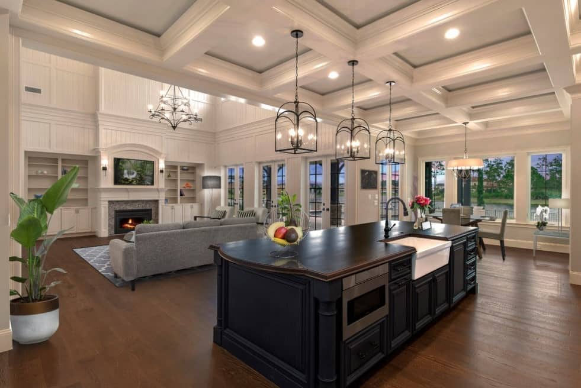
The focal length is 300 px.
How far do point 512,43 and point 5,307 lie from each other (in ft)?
19.3

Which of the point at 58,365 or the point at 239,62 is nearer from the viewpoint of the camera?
the point at 58,365

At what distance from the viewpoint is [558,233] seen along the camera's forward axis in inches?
240

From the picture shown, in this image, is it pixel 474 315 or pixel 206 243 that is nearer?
pixel 474 315

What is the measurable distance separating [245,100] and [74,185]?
283 cm

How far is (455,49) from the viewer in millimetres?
3871

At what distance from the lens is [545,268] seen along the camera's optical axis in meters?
5.51

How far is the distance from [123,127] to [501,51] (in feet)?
31.5

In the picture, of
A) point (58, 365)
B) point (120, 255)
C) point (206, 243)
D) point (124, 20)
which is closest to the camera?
point (58, 365)

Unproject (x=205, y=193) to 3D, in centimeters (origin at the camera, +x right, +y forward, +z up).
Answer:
(-319, 1133, 1)

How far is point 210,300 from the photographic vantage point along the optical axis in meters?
3.81

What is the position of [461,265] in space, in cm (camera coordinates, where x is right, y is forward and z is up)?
(210, 372, -88)

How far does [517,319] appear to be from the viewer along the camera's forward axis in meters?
3.33

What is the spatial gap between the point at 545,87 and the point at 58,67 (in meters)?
11.1

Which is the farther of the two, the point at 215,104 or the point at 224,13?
the point at 215,104

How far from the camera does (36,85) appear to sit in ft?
26.5

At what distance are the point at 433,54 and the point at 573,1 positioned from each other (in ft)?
4.60

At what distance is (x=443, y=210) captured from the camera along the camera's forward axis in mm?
6270

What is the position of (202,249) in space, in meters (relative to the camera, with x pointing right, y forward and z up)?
(-1.47, 5.09, -0.94)

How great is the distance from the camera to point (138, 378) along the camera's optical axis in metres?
2.25

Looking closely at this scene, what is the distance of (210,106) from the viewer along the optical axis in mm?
11461

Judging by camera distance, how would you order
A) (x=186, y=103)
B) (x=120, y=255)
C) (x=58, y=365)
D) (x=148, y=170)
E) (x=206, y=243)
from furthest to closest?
(x=148, y=170) > (x=186, y=103) > (x=206, y=243) > (x=120, y=255) > (x=58, y=365)

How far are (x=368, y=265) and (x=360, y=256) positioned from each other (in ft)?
0.59
